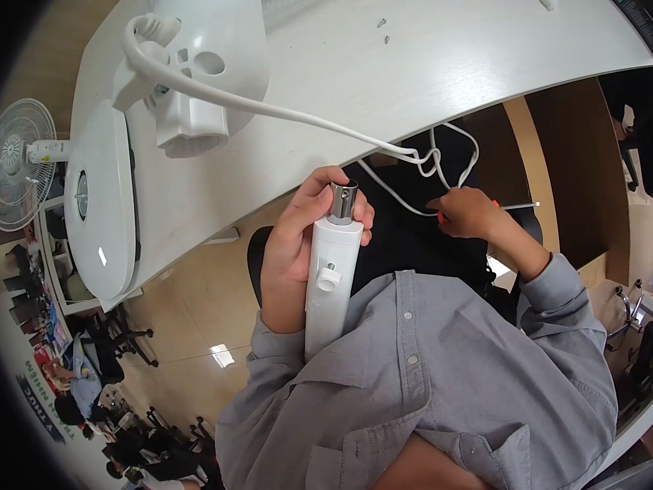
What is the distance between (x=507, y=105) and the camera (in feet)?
1.134

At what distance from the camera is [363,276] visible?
0.422 meters

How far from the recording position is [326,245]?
234mm

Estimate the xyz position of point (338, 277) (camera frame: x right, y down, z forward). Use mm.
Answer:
(10, 29, 223)

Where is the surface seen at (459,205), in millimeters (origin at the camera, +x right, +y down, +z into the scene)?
(195, -57, 330)

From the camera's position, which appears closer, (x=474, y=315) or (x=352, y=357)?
(x=352, y=357)

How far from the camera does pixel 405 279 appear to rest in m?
0.359

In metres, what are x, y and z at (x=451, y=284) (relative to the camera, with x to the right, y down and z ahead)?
(0.193, 0.065, 0.353)

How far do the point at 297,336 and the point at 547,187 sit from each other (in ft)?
1.883

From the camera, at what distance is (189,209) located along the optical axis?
0.302 metres

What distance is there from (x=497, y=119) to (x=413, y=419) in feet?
2.156

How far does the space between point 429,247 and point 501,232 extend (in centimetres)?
18.2

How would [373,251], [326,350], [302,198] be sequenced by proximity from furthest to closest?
[373,251], [326,350], [302,198]

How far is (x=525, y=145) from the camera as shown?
0.359m

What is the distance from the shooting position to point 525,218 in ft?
1.252

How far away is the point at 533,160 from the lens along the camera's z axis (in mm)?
363

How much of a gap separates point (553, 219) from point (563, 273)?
0.239 m

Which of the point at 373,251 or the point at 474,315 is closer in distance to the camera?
the point at 474,315

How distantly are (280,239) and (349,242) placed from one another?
0.068 meters

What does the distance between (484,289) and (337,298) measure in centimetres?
30.1

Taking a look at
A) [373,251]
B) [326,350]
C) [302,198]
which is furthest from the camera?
[373,251]

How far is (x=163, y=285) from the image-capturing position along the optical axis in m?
1.371
